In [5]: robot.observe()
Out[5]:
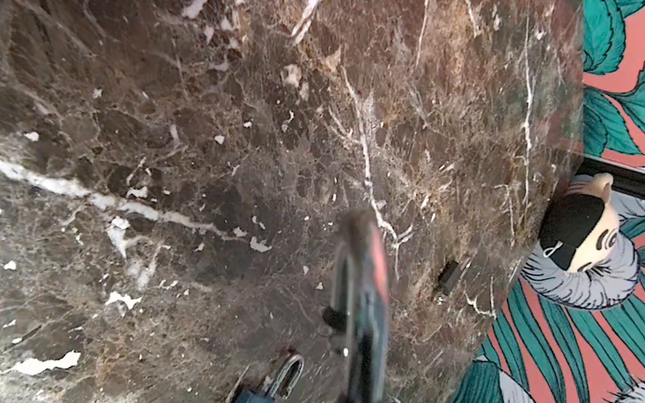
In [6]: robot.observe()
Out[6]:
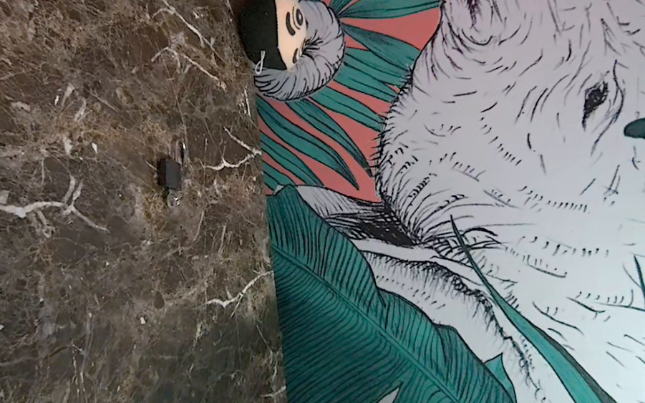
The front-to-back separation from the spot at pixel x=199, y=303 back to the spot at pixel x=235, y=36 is 6.8 in.
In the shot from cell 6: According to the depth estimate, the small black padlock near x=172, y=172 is 19.9 in from the camera.
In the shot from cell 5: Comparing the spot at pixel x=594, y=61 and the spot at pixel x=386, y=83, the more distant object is the spot at pixel x=594, y=61.
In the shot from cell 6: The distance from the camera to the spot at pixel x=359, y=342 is 31.1 in.
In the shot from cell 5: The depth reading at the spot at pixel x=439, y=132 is 17.4 in.
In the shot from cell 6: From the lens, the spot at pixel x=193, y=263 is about 21.4 in away.
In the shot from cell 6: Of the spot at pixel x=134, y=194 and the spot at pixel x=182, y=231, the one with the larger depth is the spot at pixel x=182, y=231.
